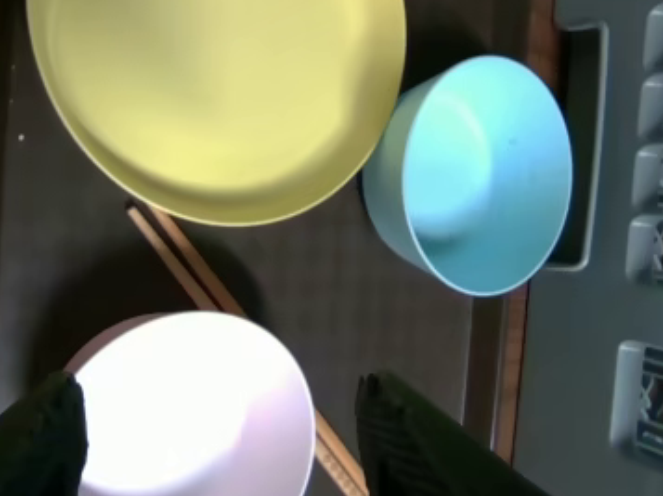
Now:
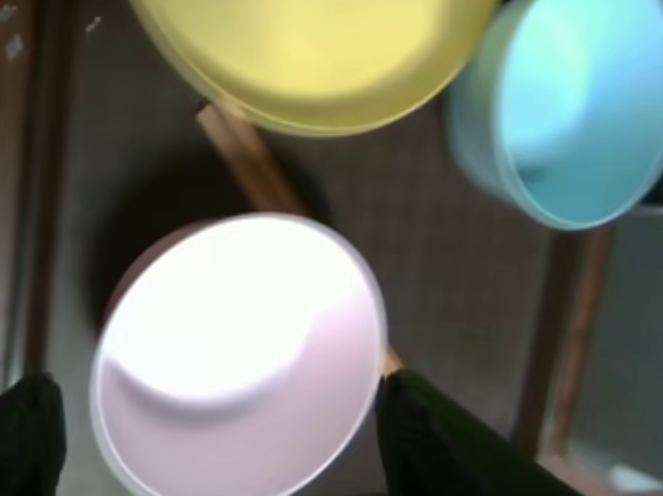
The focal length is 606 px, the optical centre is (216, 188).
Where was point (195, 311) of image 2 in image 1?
[134, 405]
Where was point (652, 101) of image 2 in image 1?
[550, 173]
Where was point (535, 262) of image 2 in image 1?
[460, 326]
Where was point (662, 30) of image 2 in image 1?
[547, 110]
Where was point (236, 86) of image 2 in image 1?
[161, 187]
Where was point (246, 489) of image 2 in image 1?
out of view
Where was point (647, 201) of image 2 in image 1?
[556, 262]
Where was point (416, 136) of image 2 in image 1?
[339, 215]
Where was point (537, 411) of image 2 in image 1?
hidden
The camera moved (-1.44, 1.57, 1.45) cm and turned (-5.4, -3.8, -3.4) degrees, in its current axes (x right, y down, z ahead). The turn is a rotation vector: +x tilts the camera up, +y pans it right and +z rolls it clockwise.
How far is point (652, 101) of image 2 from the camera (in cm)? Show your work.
In image 1: (550, 173)
Lens distortion: too large to triangulate
Estimated depth ≈ 29.6 cm
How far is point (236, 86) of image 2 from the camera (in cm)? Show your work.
In image 1: (161, 187)
Lens distortion: small
Without the rotation = (161, 187) rotated by (5.4, 3.8, 3.4) degrees = (203, 128)
Parallax in y = 128 - 86 = 42 px
Pixels from centre = 128 - 188 = -60 px
Depth = (focal length · move down - pixels from centre · move ahead) / parallax = (606 · 1.57 - (-60) · 1.45) / 42 = (951.42 - (-87)) / 42 = 1038.42 / 42 = 24.7 cm
